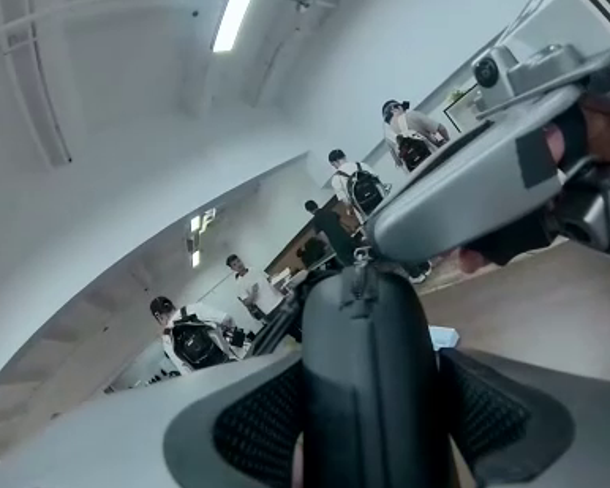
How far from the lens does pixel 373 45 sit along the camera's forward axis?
2.12 meters

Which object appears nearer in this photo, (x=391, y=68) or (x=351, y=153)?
(x=391, y=68)

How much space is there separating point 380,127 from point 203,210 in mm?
2315

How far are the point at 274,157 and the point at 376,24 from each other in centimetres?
204.9

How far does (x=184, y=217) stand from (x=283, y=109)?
2186mm

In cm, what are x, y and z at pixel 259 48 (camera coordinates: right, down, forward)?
(-68.4, -235.5, 248.1)

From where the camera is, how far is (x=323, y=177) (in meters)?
3.71

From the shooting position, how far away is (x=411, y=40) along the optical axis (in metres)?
1.85

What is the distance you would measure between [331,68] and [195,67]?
5.281 feet

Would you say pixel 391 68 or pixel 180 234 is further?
pixel 180 234

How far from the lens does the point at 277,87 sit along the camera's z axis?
10.342 ft

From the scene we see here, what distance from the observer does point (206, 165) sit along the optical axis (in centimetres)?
271.1

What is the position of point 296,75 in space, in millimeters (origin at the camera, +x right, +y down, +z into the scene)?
(-232, -2332, 2949)

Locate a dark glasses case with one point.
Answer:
(373,435)

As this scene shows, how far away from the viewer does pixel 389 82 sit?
2281 mm

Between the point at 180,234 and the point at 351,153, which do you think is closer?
the point at 351,153

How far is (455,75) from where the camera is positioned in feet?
5.95

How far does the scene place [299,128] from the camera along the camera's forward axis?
3.45 m
